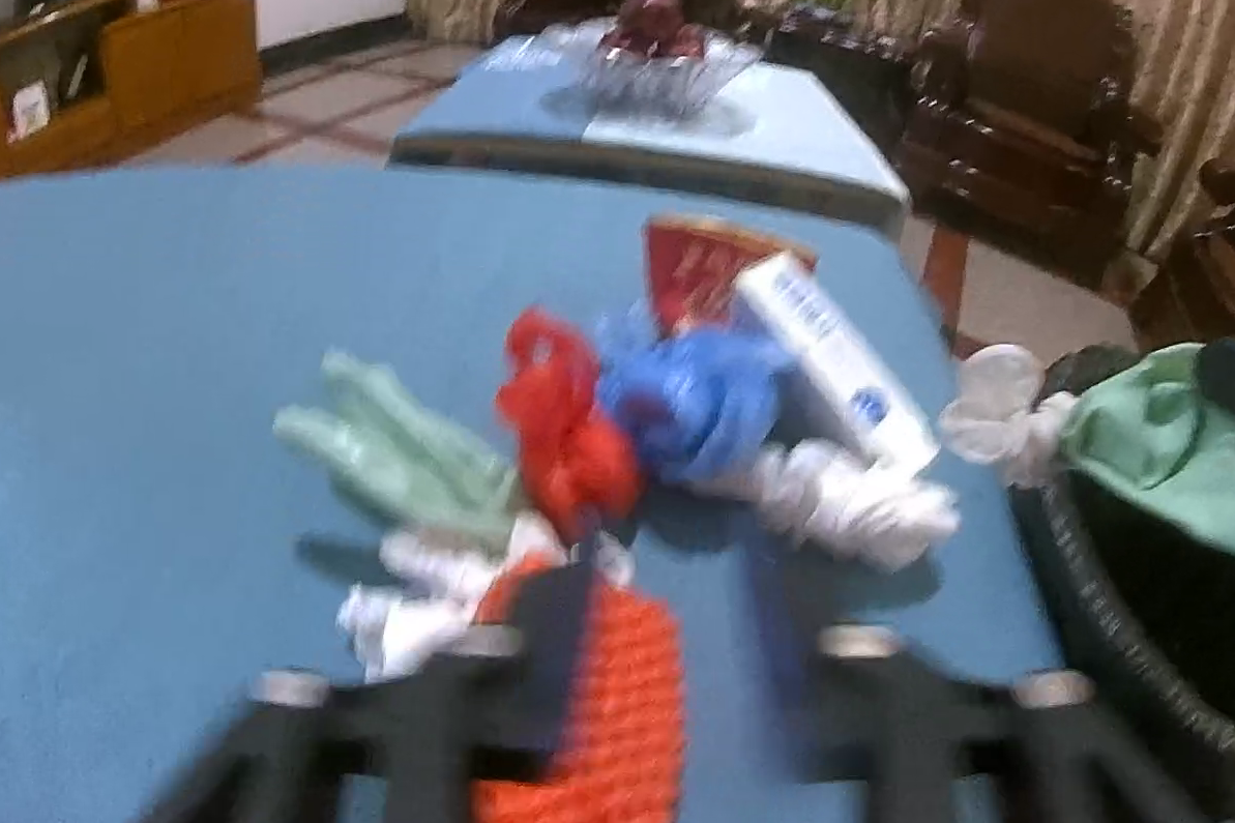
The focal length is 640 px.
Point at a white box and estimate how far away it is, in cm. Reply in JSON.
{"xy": [849, 393], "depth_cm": 27.3}
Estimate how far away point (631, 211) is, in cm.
51.6
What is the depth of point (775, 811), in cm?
18.2
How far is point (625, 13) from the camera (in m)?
0.69
